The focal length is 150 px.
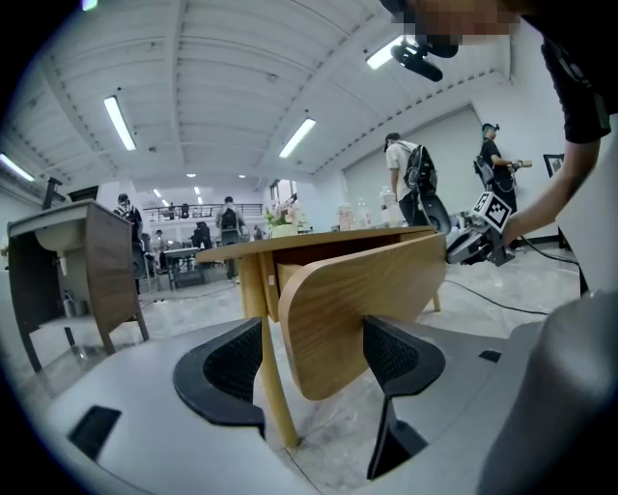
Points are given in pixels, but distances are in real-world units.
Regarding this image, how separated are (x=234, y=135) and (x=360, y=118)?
2.60 m

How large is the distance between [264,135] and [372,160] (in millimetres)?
2627

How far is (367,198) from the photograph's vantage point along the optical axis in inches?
139.30

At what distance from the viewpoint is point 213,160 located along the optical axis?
2.87m

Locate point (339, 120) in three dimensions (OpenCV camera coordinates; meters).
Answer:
(0.537, -2.573, 2.376)

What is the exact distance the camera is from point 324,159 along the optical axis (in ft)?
12.49

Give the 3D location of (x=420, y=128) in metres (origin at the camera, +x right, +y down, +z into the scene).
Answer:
(2.253, -2.501, 2.114)

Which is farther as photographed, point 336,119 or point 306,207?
point 306,207

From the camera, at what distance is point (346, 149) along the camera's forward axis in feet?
11.19

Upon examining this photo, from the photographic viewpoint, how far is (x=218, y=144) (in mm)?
2380

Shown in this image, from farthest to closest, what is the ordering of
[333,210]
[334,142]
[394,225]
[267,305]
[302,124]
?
[333,210], [334,142], [302,124], [394,225], [267,305]

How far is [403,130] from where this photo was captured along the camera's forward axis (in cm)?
226.1

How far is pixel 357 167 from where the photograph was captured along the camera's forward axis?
3599 mm

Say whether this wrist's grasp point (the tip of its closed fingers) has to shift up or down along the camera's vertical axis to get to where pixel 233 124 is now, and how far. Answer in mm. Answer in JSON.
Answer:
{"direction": "up", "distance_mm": 2333}

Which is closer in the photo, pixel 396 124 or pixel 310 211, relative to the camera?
pixel 396 124

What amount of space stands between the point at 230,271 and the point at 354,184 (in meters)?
3.75

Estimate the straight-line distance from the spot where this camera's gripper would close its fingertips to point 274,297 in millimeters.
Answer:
121

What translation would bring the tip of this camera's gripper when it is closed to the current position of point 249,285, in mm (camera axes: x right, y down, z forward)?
(-113, 10, 116)

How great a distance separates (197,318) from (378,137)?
4.31m

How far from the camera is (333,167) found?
13.030ft

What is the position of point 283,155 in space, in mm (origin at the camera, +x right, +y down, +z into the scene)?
(-643, -2020, 2847)

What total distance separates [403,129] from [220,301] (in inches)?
169.34

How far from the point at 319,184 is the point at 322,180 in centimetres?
17.7

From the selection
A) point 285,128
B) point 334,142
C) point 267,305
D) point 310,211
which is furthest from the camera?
point 310,211

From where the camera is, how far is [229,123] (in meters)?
1.97

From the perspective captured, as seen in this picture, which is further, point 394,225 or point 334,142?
point 334,142

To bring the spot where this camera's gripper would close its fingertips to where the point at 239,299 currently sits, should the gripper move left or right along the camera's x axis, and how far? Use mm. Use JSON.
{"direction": "left", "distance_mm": 803}
